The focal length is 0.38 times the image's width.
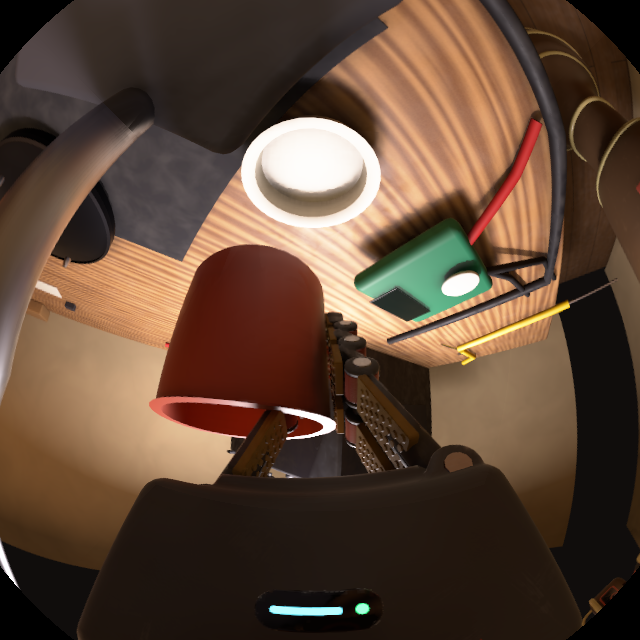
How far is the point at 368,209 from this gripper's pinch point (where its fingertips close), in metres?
0.244

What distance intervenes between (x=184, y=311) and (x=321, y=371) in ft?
0.274

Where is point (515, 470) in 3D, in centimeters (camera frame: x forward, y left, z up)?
(142.0, -180.7, -139.1)

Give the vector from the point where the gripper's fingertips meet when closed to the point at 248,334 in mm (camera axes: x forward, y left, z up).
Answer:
(-61, 32, 15)

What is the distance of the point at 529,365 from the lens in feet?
5.466

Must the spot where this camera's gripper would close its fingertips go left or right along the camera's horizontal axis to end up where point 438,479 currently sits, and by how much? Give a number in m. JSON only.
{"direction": "right", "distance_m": 0.026}

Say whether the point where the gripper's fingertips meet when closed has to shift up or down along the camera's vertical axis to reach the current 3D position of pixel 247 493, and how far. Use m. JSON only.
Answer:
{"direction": "down", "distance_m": 0.016}

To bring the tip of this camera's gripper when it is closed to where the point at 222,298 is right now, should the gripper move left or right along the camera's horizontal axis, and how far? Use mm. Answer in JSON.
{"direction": "left", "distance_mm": 49}

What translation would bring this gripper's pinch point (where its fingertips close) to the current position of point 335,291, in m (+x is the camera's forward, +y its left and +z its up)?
(0.377, -0.035, 0.086)

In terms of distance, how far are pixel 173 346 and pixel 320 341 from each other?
0.266 feet

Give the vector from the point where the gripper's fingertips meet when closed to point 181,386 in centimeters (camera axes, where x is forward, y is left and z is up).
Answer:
(-7.7, 5.9, -0.7)

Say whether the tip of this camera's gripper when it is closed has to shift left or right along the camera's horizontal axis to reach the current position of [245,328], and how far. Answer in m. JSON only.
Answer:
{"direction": "left", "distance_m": 0.034}

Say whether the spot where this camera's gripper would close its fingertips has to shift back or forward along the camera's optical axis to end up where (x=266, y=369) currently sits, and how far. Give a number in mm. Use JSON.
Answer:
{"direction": "back", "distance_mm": 67}

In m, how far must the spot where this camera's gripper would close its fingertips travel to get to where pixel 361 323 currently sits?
0.561

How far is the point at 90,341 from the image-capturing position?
1.178 meters

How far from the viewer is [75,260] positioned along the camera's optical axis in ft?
1.124

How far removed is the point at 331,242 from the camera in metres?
0.391

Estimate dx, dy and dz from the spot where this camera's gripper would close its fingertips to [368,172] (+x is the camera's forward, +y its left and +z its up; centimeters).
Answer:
(5.6, -5.2, 17.9)

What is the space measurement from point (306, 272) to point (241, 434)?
0.129 metres

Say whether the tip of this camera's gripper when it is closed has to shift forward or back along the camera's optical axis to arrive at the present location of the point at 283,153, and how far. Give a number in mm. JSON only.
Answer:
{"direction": "forward", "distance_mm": 63}
